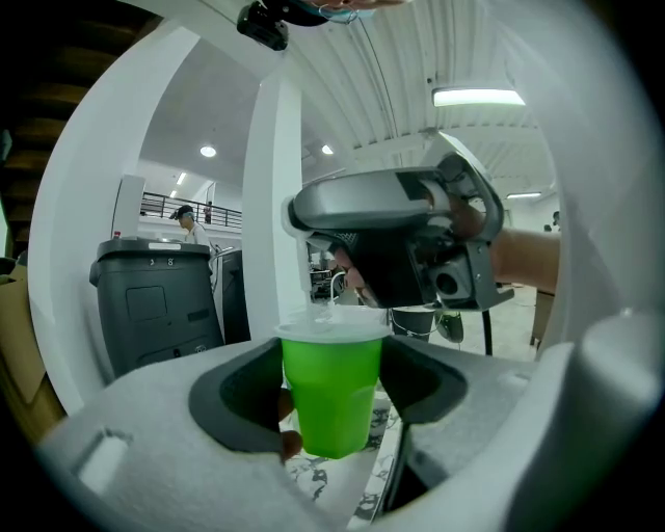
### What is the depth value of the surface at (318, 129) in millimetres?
It's 1373 millimetres away.

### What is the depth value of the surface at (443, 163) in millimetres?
It's 87 millimetres away.

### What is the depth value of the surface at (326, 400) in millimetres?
It's 65 millimetres away.

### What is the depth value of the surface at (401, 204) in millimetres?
It's 78 millimetres away.

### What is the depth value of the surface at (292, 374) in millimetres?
It's 72 millimetres away.

